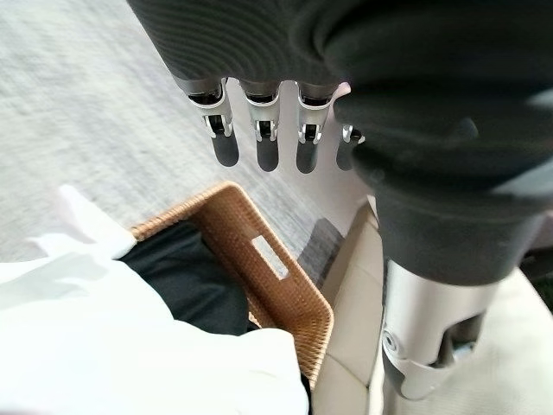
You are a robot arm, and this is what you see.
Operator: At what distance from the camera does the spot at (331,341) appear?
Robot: 40.1 cm
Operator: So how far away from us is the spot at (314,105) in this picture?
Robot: 12.9 cm
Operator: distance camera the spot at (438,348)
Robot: 8.4 cm
